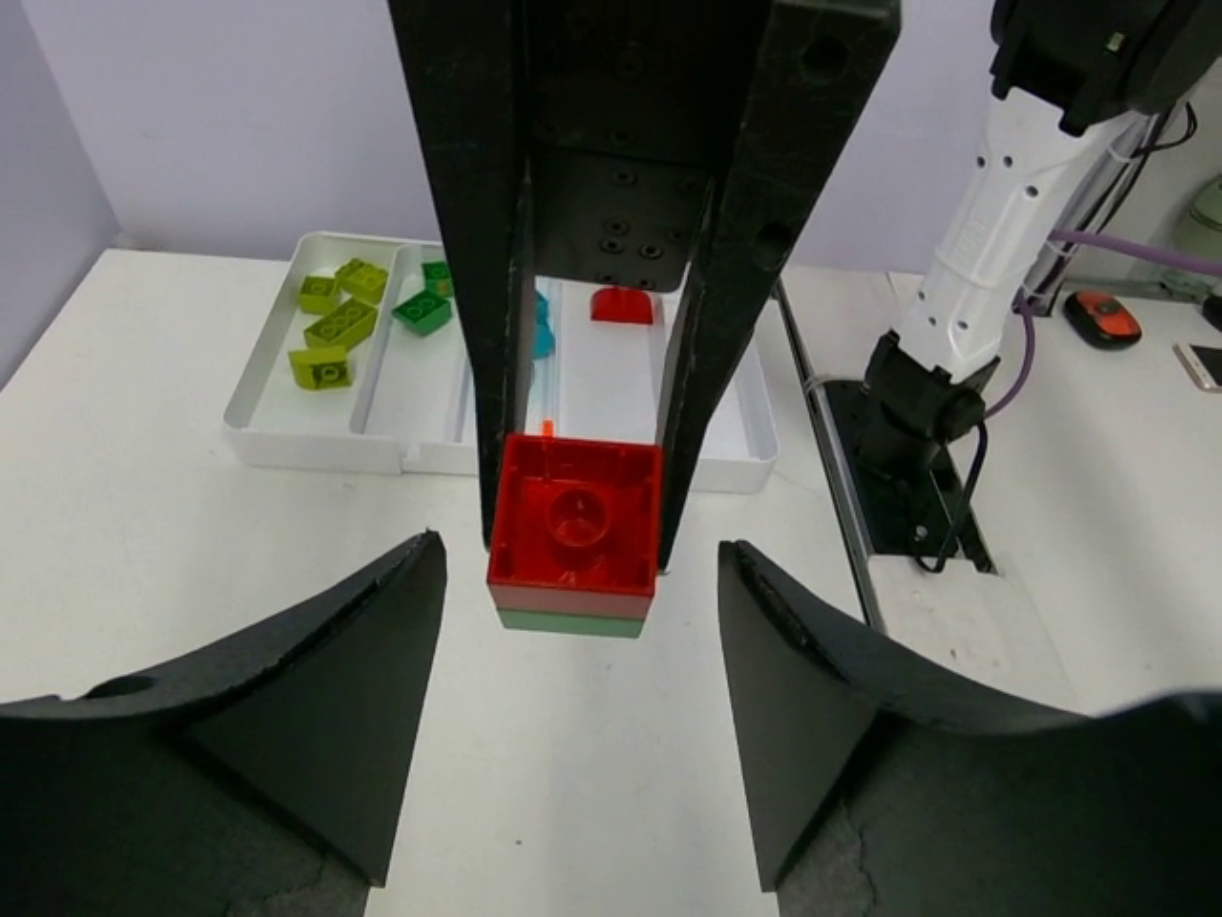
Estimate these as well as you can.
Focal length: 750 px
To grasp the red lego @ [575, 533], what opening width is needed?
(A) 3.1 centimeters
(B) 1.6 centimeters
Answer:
(A) 3.1 centimeters
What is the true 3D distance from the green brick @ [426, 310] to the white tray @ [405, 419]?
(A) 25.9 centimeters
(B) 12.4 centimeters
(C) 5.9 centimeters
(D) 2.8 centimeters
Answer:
(B) 12.4 centimeters
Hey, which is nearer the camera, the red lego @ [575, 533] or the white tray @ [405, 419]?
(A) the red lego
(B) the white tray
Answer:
(A) the red lego
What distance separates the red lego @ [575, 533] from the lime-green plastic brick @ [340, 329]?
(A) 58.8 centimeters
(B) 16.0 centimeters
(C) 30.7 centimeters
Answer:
(A) 58.8 centimeters
